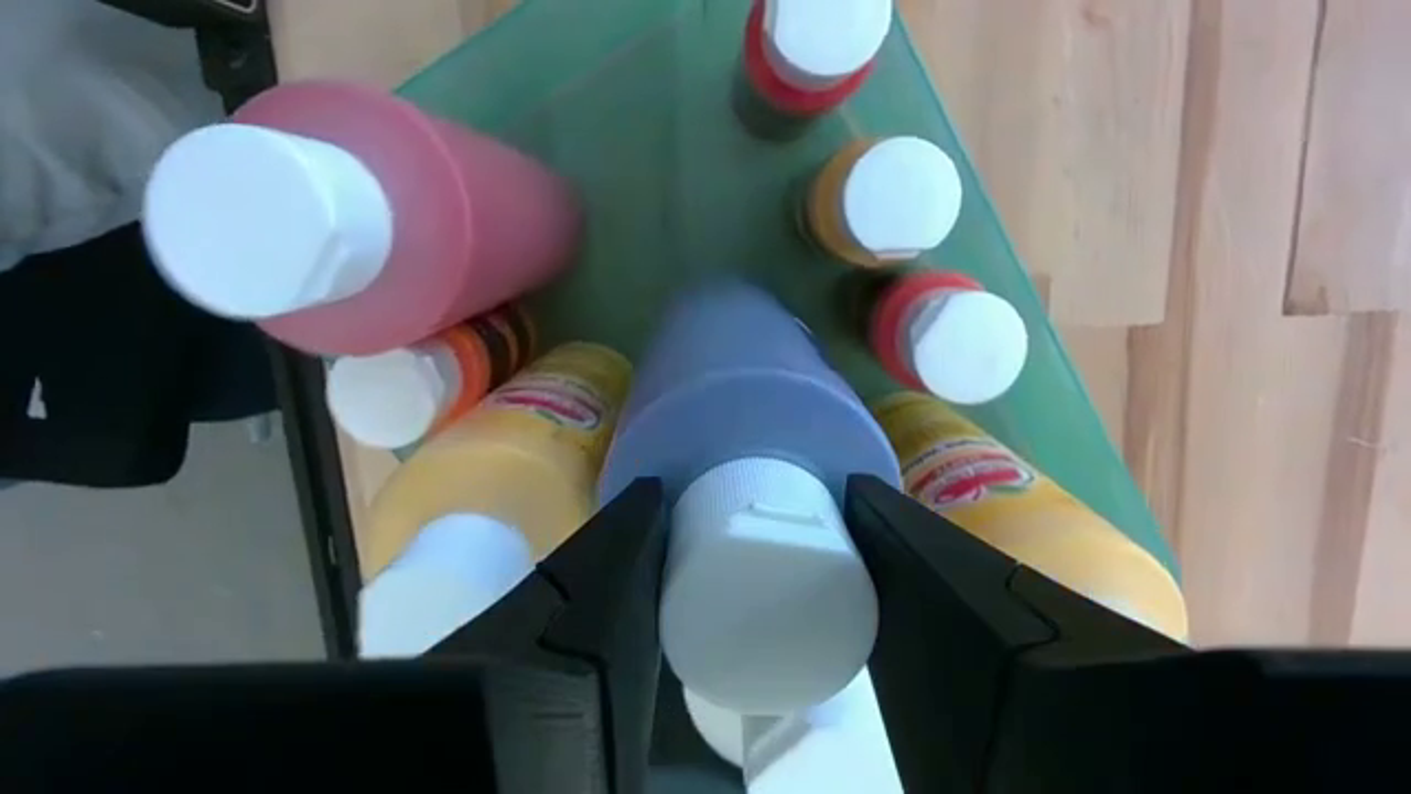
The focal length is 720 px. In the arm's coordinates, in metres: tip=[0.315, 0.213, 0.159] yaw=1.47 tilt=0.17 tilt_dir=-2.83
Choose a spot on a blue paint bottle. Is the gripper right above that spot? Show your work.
Blue paint bottle: at (739, 420)
Spot straight below the gripper: (771, 511)
Error right in the picture ≈ -0.005 m
Error up in the picture ≈ 0.015 m
Picture right, in the arm's axes = (cos(yaw), sin(yaw)) = (cos(1.47), sin(1.47)) = (0.101, 0.995)
Picture up, in the arm's axes = (-sin(yaw), cos(yaw)) = (-0.995, 0.101)
Move = error right · picture right + error up · picture up = -0.005 · (0.101, 0.995) + 0.015 · (-0.995, 0.101) = (-0.015, -0.003) m
New position = tip + move = (0.315, 0.213) + (-0.015, -0.003) = (0.300, 0.210) m
Length of the move = √((-0.015)² + (-0.003)²) = 0.015 m
Lined up (within 0.02 m)? 0.015 < 0.02, so yes
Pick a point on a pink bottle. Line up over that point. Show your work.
Pink bottle: at (378, 210)
Spot straight below the gripper: (771, 511)
Error right in the picture ≈ -0.065 m
Error up in the picture ≈ 0.046 m
Picture right, in the arm's axes = (cos(yaw), sin(yaw)) = (cos(1.47), sin(1.47)) = (0.101, 0.995)
Picture up, in the arm's axes = (-sin(yaw), cos(yaw)) = (-0.995, 0.101)
Move = error right · picture right + error up · picture up = -0.065 · (0.101, 0.995) + 0.046 · (-0.995, 0.101) = (-0.052, -0.060) m
New position = tip + move = (0.315, 0.213) + (-0.052, -0.060) = (0.263, 0.153) m
Length of the move = √((-0.052)² + (-0.060)²) = 0.079 m
Lined up before moving (within 0.02 m)? 0.079 ≥ 0.02, so no
